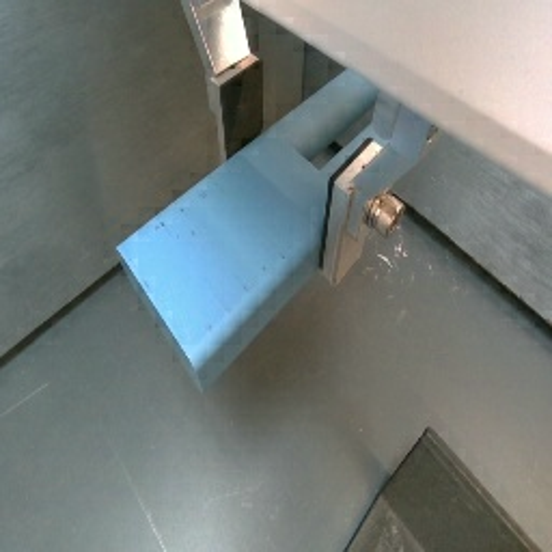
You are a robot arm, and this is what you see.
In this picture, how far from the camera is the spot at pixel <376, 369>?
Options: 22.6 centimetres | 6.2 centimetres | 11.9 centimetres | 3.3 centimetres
22.6 centimetres

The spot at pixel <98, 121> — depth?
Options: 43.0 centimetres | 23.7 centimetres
23.7 centimetres

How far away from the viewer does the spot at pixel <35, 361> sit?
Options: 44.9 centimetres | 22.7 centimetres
22.7 centimetres

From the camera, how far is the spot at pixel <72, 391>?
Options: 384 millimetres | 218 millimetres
218 millimetres

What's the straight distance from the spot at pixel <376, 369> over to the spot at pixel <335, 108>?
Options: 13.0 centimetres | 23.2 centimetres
13.0 centimetres

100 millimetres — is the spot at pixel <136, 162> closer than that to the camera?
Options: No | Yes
No

